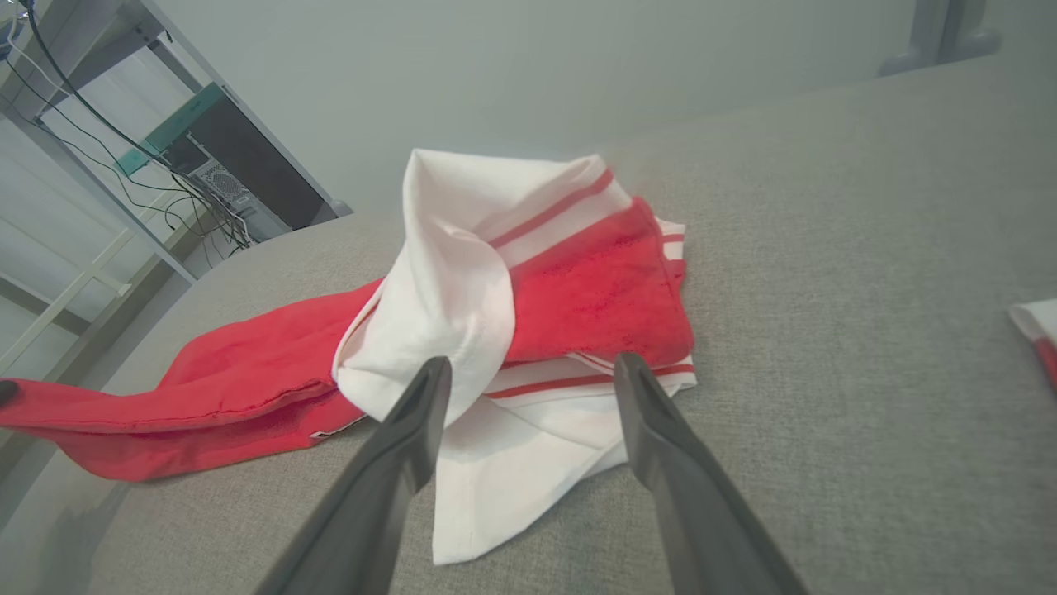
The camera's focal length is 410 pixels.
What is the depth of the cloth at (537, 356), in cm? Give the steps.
Actual size: about 12.5 cm
Opposite edges: (425, 151), (600, 470)
Size in the image = sqrt((600 - 425)^2 + (470 - 151)^2) = 364 px
Depth = focal length * actual size / size in the image = 410 * 12.5 / 364 = 14.1 cm
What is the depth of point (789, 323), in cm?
15.6
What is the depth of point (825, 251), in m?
0.169
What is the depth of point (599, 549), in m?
0.133
